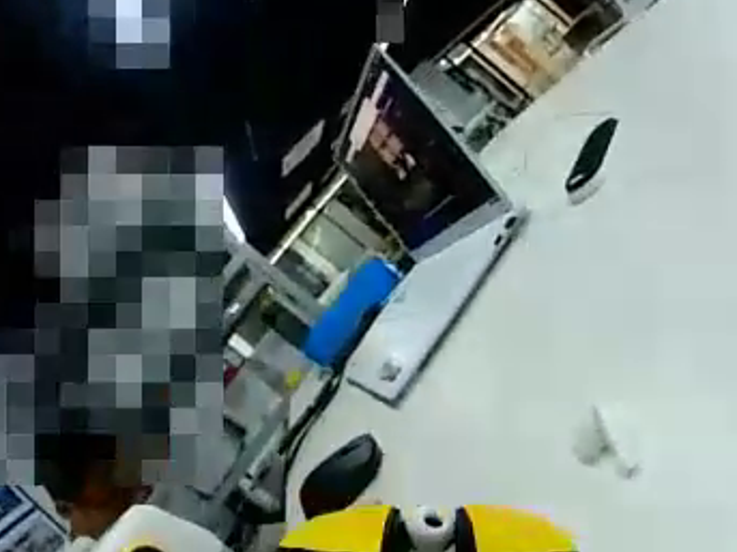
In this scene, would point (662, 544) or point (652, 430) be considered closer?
point (662, 544)

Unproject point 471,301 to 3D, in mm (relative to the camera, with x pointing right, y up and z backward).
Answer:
(104, -26, -451)

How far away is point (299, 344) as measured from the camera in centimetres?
122.6

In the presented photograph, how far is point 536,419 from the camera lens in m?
0.215

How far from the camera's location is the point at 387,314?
72.8cm

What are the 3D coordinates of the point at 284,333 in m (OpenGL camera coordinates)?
(-0.233, -0.158, -1.230)

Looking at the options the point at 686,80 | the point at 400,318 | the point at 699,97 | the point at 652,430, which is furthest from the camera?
the point at 400,318

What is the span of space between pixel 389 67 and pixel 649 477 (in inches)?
18.58

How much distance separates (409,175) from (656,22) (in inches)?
20.97

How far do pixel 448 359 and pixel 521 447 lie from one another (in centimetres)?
18.3

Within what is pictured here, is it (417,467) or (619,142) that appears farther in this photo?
(619,142)

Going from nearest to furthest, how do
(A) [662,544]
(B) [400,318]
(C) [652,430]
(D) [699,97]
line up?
1. (A) [662,544]
2. (C) [652,430]
3. (D) [699,97]
4. (B) [400,318]

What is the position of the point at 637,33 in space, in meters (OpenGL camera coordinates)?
(0.482, 0.468, -0.649)

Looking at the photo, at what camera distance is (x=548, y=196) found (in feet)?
1.521

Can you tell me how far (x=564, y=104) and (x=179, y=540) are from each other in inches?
35.28

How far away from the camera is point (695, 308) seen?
159 mm

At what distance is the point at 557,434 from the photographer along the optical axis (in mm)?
192

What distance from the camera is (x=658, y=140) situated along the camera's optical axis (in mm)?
300

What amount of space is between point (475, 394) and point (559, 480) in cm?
13.4

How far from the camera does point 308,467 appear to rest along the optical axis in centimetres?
55.2

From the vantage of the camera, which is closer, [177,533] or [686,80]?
[177,533]

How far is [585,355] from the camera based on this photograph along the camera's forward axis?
0.707 feet
